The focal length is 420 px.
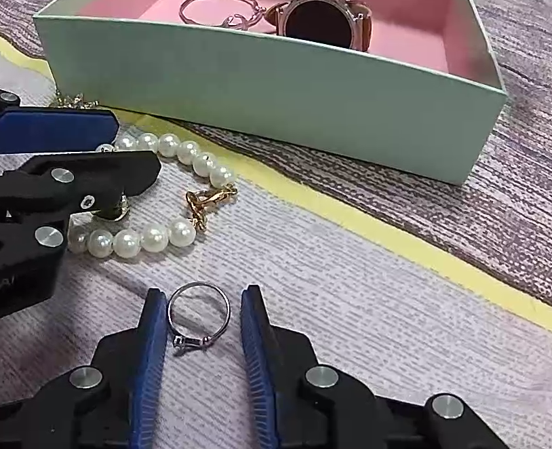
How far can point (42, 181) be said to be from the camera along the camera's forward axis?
0.10 meters

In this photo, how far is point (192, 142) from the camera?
0.17 meters

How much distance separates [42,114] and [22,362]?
8.6 cm

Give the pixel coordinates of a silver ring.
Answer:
[199, 317]

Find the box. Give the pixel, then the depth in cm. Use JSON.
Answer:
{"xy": [275, 89], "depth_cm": 15.0}

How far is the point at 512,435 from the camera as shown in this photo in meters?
0.10

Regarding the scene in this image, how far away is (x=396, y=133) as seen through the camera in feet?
0.50

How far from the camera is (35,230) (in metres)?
0.08

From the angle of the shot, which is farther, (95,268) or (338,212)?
(338,212)

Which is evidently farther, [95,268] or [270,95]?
[270,95]

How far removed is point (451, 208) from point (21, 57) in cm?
24.2

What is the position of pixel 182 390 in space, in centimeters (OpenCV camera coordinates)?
(-2.4, 4.6, 10.7)

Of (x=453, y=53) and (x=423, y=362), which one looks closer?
(x=423, y=362)

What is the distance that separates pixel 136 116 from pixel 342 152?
0.305ft

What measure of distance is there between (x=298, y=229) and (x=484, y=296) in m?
0.07

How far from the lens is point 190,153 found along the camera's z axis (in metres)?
0.16

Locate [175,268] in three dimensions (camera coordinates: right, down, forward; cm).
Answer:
(-3.2, 1.4, 13.2)

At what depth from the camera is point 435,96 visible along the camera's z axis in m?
0.13

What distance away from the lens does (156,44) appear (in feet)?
0.47
